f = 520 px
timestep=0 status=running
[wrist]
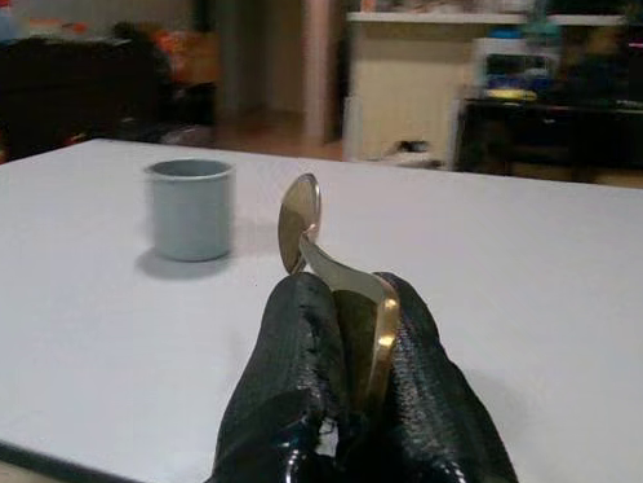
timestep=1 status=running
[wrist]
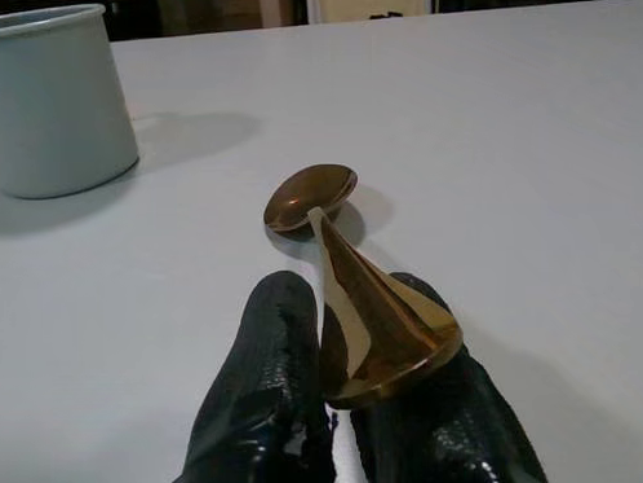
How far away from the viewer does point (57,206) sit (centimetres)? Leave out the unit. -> 24.5
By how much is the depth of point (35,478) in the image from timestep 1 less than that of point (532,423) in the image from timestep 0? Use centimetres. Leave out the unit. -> 16.2
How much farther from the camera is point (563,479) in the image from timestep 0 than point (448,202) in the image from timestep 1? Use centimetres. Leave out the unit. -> 3.2
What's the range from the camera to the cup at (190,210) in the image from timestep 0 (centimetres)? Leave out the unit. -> 42.9
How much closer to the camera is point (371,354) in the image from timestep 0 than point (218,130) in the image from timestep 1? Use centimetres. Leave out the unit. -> 25.2
